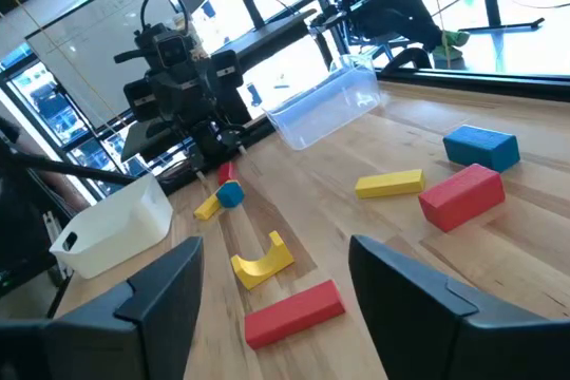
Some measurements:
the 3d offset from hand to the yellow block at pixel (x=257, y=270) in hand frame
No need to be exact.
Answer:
Left by 2 mm, down by 159 mm, forward by 225 mm.
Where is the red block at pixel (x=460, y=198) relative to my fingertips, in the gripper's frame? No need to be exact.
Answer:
Right by 172 mm, down by 54 mm, forward by 176 mm.
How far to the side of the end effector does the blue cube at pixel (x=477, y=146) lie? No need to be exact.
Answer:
Right by 212 mm.
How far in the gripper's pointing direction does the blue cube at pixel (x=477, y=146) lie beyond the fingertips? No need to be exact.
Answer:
~229 mm.
